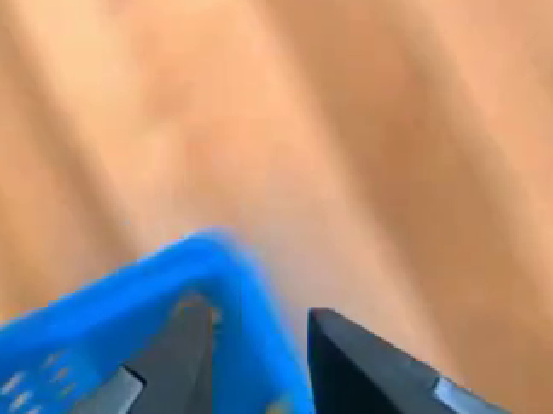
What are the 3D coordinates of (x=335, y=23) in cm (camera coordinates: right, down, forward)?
(2.0, -6.5, 20.2)

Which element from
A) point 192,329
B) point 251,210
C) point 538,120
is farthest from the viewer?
point 251,210

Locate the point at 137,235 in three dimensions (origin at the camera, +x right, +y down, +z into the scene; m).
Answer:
(-0.058, 0.012, 0.224)

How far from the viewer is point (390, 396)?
7.0cm

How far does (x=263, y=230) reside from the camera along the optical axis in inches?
8.43

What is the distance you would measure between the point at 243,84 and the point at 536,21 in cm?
10.0

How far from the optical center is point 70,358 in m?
0.221

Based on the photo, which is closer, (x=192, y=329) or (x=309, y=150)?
(x=192, y=329)

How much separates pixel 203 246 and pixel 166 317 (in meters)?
0.037

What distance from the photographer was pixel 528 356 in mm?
201

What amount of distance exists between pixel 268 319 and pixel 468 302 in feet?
0.235

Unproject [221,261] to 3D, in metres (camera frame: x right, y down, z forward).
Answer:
(-0.021, 0.021, 0.207)

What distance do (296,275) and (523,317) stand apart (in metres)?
0.081

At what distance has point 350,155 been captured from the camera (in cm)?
20.6

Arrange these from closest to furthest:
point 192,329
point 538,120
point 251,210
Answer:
point 192,329
point 538,120
point 251,210

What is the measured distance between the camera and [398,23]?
19.9cm

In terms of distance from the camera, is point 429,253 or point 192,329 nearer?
point 192,329

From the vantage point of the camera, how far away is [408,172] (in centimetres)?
20.3

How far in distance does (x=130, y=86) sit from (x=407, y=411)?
18.4 centimetres

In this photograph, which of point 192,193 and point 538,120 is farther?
point 192,193

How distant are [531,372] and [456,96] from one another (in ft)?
0.330

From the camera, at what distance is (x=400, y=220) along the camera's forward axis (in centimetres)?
20.5

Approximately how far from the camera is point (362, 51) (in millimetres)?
202
